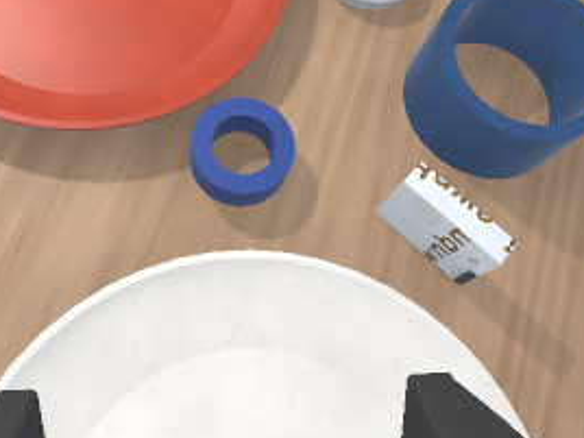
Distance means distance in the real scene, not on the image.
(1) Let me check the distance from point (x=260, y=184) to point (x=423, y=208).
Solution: 8 centimetres
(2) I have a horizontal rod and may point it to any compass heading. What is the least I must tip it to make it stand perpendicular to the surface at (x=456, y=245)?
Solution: 0 deg
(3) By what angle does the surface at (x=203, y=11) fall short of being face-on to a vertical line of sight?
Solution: 0 deg
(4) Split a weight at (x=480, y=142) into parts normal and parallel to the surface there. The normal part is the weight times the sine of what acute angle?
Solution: 0 deg
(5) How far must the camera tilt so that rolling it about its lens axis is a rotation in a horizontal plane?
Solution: 21 deg
